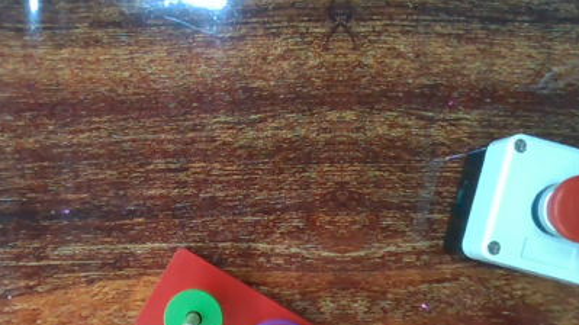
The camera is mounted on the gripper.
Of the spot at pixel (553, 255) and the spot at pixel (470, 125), the spot at pixel (470, 125) is lower.
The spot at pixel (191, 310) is 1.6 inches above the tabletop.
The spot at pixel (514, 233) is 2.7 inches above the tabletop.
